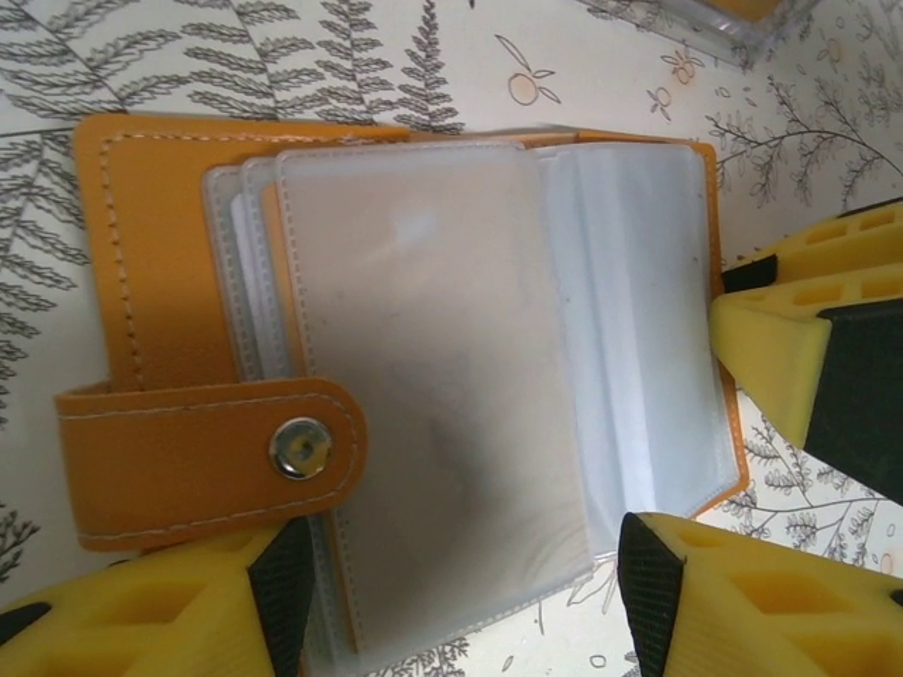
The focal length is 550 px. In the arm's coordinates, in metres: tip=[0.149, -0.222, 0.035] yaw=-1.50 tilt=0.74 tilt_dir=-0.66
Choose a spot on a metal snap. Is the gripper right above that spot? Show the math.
Metal snap: at (302, 440)
Spot straight below the gripper: (437, 527)
Offset right in the picture ≈ -0.027 m
Offset up in the picture ≈ 0.018 m
Picture right, in the arm's axes = (cos(yaw), sin(yaw)) = (cos(-1.50), sin(-1.50)) = (0.071, -0.997)
Picture up, in the arm's axes = (-sin(yaw), cos(yaw)) = (0.997, 0.071)
Move = offset right * picture right + offset up * picture up = -0.027 * (0.071, -0.997) + 0.018 * (0.997, 0.071) = (0.016, 0.028) m
Goal = tip + move = (0.149, -0.222) + (0.016, 0.028) = (0.165, -0.194) m
Distance to move = sqrt(0.016^2 + 0.028^2) = 0.032 m
Lined up (within 0.02 m)? 0.032 >= 0.02, so no
